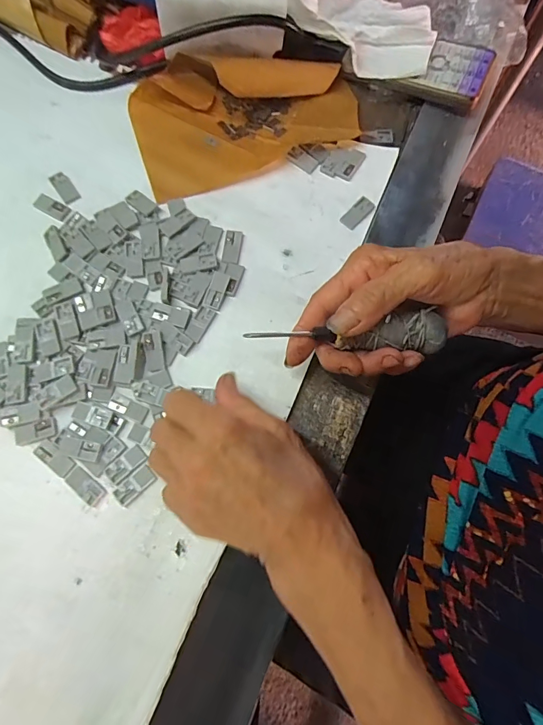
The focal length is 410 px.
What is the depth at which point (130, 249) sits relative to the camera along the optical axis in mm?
323

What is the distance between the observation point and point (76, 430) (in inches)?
11.25

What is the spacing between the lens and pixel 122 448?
283 millimetres

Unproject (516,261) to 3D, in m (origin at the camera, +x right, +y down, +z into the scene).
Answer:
(0.149, -0.061, 0.247)

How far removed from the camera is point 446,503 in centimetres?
29.0

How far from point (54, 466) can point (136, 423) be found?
0.204ft

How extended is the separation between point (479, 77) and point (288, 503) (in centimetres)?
38.0

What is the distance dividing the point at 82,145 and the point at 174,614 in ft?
1.249

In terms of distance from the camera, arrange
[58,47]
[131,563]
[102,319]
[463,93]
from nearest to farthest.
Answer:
[131,563] → [102,319] → [463,93] → [58,47]

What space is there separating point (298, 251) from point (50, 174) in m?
0.224

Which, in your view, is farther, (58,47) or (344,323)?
(58,47)

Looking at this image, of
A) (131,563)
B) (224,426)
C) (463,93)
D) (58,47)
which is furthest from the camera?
(58,47)

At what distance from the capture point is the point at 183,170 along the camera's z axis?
0.350 meters

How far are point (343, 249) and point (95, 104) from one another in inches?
10.60

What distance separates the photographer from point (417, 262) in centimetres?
22.0

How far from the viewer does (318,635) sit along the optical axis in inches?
7.75

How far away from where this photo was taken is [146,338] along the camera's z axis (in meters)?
0.297

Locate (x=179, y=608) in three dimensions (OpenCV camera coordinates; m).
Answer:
(-0.057, 0.152, 0.252)

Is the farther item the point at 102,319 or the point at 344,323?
the point at 102,319

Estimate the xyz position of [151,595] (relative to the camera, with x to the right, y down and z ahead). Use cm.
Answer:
(-7.6, 14.7, 25.8)

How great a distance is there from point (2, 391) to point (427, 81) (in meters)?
0.419

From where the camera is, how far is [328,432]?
28.8 centimetres

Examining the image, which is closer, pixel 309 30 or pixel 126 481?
pixel 126 481
